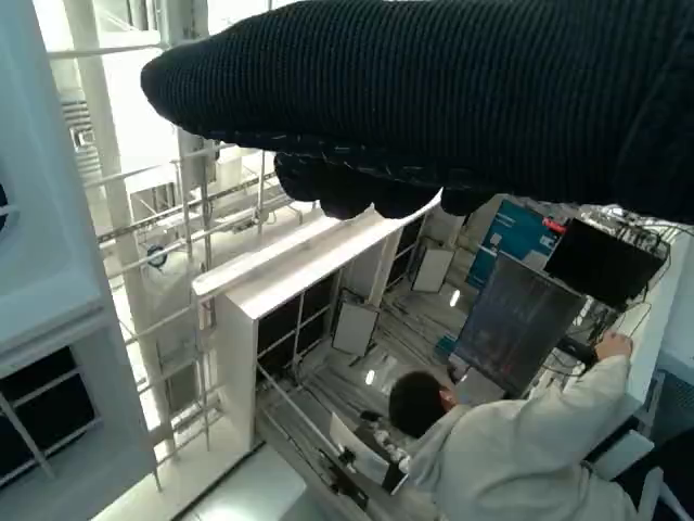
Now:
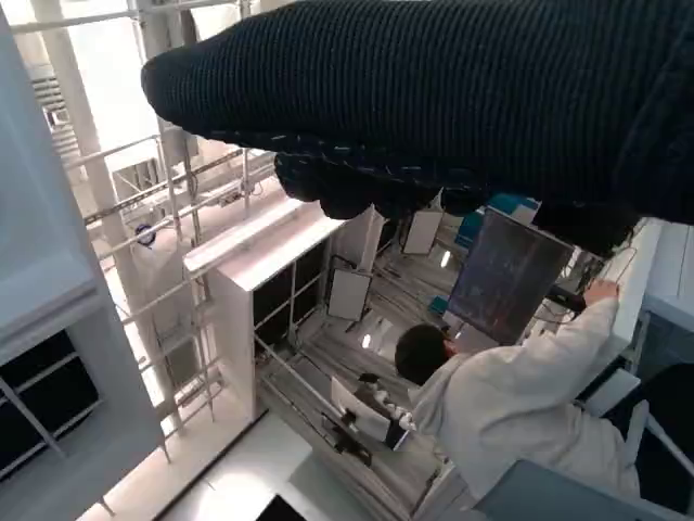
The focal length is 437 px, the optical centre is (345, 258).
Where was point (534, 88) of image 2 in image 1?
on the gripper
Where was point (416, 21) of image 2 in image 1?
on the gripper
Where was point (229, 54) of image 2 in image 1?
on the gripper
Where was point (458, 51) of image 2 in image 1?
on the gripper
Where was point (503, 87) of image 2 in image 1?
on the gripper
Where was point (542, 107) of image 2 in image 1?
on the gripper
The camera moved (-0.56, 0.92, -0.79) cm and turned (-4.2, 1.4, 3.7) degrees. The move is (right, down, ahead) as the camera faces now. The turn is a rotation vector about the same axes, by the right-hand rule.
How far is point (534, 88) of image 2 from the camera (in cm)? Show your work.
In image 1: it moves with the camera, so can't triangulate
Depth ~ 5.8 cm
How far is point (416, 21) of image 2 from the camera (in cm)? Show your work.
In image 1: it moves with the camera, so can't triangulate
Depth ~ 6.4 cm
